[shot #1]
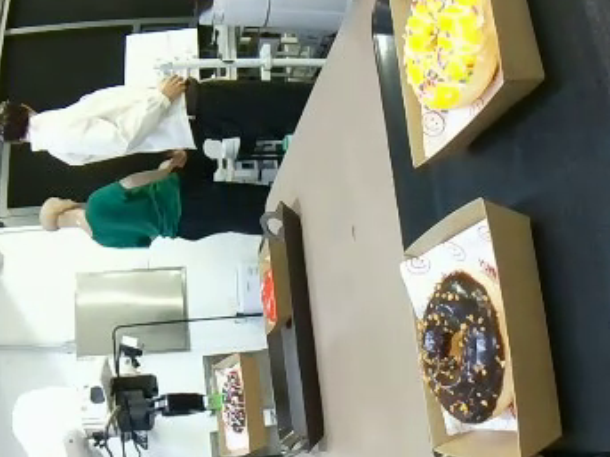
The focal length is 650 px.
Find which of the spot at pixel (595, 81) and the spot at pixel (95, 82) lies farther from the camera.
the spot at pixel (95, 82)
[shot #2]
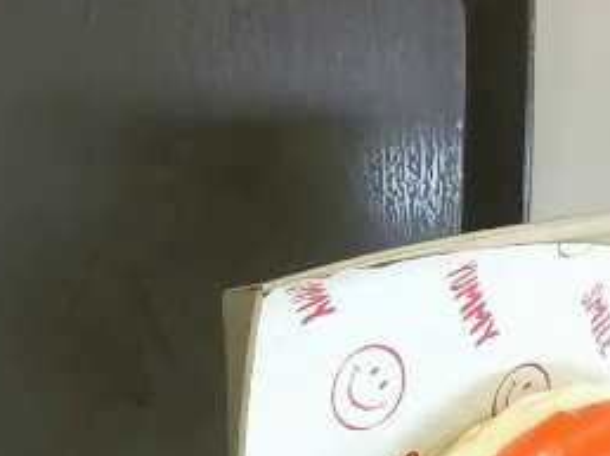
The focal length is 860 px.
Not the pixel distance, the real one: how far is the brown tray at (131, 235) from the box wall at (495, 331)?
approx. 194 millimetres
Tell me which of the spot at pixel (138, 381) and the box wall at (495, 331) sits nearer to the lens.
the box wall at (495, 331)
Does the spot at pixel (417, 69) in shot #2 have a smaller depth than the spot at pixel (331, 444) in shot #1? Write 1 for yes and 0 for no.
1
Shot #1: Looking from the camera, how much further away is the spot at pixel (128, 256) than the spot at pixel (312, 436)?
approx. 3437 millimetres
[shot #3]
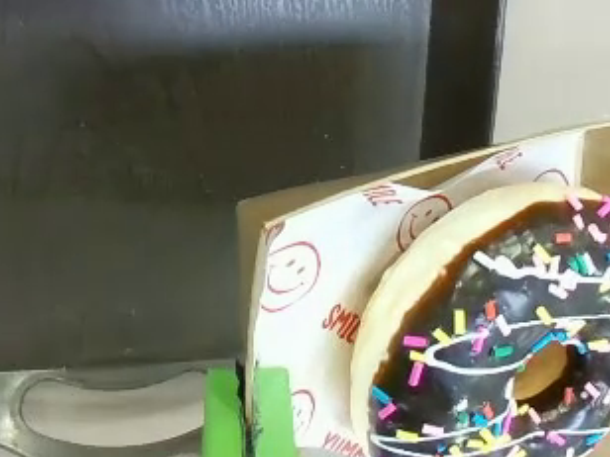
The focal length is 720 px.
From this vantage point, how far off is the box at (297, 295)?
approx. 152 millimetres
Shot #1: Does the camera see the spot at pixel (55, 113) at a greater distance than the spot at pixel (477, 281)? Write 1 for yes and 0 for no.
1
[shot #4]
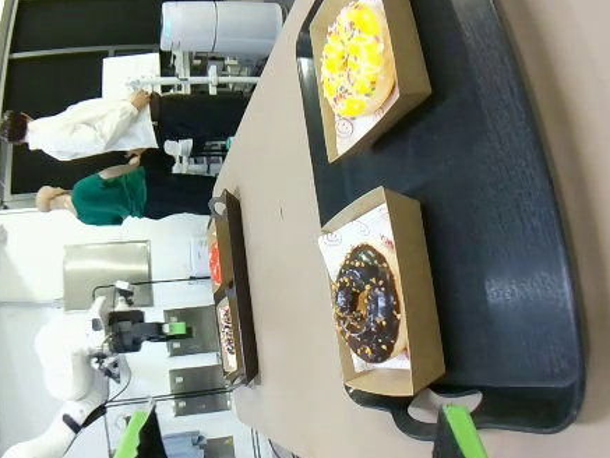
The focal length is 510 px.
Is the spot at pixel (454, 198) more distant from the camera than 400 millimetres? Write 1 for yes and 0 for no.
0
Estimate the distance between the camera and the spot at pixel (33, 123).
approx. 2306 millimetres
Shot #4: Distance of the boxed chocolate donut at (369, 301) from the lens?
approx. 368 millimetres
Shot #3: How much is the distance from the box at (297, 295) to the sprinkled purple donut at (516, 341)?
approx. 51 millimetres
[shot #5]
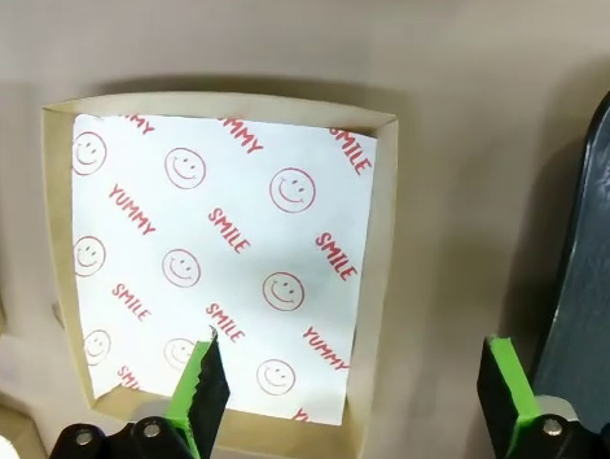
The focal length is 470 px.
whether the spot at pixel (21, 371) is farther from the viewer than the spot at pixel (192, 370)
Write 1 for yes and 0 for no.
1
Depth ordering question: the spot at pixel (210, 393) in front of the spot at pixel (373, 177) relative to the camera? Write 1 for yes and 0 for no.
1
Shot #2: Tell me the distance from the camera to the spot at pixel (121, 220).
approx. 326 millimetres
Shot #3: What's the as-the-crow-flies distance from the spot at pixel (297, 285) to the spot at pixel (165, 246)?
approx. 142 millimetres
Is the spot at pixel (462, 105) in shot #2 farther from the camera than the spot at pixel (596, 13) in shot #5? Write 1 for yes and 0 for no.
1
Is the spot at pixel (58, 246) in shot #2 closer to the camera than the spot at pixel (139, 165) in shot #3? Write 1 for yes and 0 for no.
0
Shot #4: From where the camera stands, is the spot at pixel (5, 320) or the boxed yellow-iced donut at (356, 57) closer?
the boxed yellow-iced donut at (356, 57)
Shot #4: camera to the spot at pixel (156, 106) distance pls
approx. 2397 millimetres
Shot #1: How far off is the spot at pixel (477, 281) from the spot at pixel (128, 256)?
approx. 4196 millimetres
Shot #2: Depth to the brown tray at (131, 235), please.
approx. 327 millimetres
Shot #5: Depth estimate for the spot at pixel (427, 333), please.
approx. 189 millimetres
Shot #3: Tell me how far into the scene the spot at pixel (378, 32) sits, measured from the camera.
approx. 268 millimetres
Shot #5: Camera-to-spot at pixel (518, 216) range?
approx. 166 millimetres
